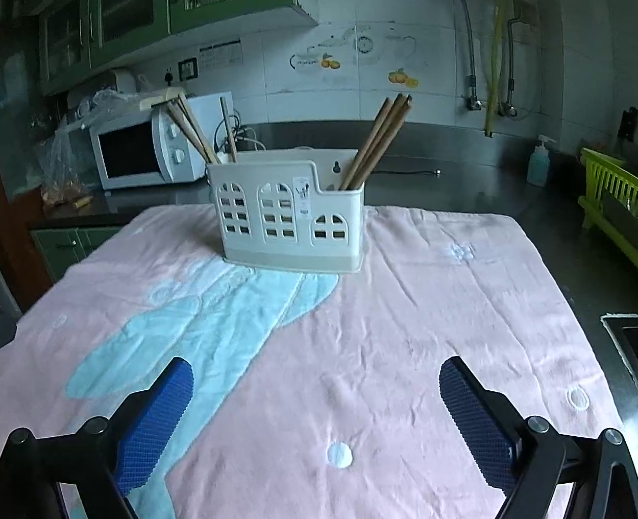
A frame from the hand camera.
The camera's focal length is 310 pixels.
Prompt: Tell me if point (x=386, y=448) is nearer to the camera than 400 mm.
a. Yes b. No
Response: a

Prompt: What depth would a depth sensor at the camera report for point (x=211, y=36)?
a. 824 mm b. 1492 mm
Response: a

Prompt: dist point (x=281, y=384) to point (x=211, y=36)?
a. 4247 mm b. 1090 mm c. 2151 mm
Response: b

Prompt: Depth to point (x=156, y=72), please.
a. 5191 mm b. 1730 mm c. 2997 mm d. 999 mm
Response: d

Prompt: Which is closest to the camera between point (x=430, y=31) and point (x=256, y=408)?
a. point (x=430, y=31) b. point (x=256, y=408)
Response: b

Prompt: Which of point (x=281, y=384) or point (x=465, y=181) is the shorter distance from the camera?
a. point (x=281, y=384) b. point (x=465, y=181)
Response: a

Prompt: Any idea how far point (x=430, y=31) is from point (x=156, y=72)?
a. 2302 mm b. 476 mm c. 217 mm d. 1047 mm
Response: d

